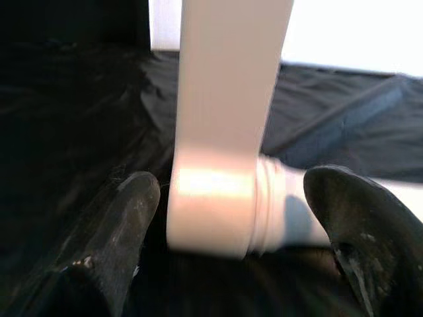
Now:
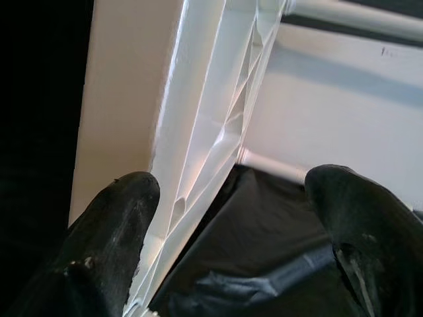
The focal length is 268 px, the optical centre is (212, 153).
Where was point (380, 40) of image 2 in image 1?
out of view
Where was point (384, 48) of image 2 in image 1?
out of view
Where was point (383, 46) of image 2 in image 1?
out of view
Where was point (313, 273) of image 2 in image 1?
[310, 128]
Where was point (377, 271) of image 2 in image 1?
on the gripper
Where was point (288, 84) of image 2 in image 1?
out of view
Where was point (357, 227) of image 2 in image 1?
on the gripper
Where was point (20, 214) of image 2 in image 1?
out of view
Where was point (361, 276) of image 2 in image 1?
on the gripper
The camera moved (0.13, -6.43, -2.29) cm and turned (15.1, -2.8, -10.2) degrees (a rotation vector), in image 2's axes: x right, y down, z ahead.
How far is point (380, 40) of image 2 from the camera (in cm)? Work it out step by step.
In image 1: out of view, so can't triangulate
Depth ≈ 50.1 cm
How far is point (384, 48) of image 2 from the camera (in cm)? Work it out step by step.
In image 1: out of view, so can't triangulate
Depth ≈ 51.3 cm
